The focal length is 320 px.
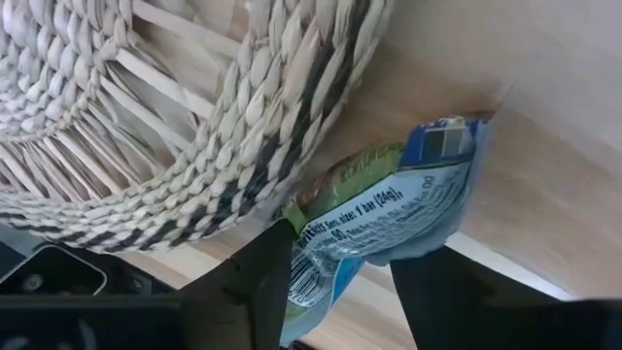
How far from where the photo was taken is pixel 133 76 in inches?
3.98

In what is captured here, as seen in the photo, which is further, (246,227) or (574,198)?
(246,227)

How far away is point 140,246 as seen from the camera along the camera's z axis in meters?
0.140

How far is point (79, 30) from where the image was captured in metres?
0.095

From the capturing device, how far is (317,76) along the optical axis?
8.0cm

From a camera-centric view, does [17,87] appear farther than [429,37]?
Yes

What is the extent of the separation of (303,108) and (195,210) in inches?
2.44

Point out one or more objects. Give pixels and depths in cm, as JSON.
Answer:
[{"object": "light-blue granola bar", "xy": [408, 214], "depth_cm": 7.6}]

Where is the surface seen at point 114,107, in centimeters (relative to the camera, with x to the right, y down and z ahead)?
(-7.0, -2.5, 11.1)

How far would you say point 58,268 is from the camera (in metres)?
0.175

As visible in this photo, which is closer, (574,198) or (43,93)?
(574,198)

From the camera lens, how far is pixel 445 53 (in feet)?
0.243

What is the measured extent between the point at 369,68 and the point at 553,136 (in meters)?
0.049

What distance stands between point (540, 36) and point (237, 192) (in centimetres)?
9.2

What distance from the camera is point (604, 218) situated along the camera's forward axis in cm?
8.5

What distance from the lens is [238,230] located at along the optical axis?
13.8cm

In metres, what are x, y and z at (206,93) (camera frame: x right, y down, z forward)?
(-0.033, -0.026, 0.098)

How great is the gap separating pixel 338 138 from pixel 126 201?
9.7cm
